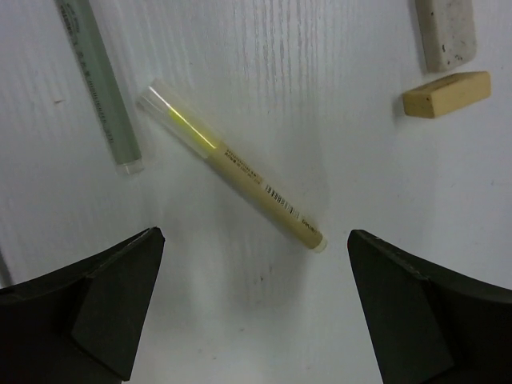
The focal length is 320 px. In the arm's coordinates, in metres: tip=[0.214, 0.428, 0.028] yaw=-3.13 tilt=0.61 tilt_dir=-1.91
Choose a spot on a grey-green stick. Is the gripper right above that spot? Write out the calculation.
Grey-green stick: at (77, 15)
Spot straight below the gripper: (246, 221)
Gap right in the picture ≈ -0.066 m
Gap up in the picture ≈ 0.094 m
Picture right, in the arm's axes = (cos(yaw), sin(yaw)) = (cos(-3.13), sin(-3.13)) = (-1.000, -0.012)
Picture up, in the arm's axes = (-sin(yaw), cos(yaw)) = (0.012, -1.000)
Move = gap right · picture right + gap up · picture up = -0.066 · (-1.000, -0.012) + 0.094 · (0.012, -1.000) = (0.067, -0.093) m
Target = tip + move = (0.214, 0.428) + (0.067, -0.093) = (0.281, 0.335) m
Distance to move = √(0.067² + (-0.093)²) = 0.115 m
Lined up (within 0.02 m)? 0.115 ≥ 0.02, so no
